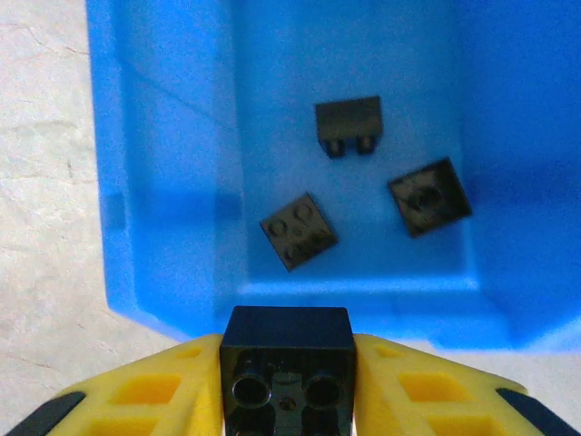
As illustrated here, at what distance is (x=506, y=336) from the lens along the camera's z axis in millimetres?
142

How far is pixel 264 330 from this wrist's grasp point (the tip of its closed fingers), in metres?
0.014

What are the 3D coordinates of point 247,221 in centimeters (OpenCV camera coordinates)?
(-2.3, 0.1, 21.3)

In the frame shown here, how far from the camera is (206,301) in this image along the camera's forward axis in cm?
16.2

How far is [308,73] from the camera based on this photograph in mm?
205

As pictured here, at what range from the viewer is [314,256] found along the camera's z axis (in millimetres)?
193

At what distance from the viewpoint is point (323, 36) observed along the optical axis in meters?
0.203

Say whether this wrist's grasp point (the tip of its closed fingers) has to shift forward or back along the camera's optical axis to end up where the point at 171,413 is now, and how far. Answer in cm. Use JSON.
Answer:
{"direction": "back", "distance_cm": 3.6}

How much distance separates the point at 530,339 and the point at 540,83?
88 mm

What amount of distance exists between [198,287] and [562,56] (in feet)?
0.496

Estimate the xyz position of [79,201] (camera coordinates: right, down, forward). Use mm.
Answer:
(-140, -12, 240)

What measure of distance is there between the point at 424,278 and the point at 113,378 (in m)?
0.169

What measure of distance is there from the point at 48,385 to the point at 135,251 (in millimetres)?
210

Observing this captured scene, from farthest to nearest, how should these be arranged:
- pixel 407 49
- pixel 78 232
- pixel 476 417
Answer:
pixel 78 232
pixel 407 49
pixel 476 417

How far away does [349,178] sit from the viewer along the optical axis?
20.3cm

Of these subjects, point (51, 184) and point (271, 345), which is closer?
point (271, 345)

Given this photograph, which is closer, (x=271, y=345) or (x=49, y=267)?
(x=271, y=345)

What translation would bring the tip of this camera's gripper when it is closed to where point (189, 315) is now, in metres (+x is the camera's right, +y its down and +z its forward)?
(-0.040, 0.004, 0.053)

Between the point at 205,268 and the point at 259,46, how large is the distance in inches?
5.25

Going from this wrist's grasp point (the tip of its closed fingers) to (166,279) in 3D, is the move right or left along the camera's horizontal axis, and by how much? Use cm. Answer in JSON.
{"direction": "left", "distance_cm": 4.5}

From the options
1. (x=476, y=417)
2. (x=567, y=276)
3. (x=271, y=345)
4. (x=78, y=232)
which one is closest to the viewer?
(x=476, y=417)

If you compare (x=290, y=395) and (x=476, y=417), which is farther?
(x=290, y=395)

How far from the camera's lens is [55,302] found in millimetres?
246

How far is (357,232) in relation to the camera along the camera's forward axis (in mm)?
204

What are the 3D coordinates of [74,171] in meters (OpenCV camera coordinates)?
(-0.143, -0.033, 0.239)

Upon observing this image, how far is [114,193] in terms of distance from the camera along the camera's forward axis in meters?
0.112

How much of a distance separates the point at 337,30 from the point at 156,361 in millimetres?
196
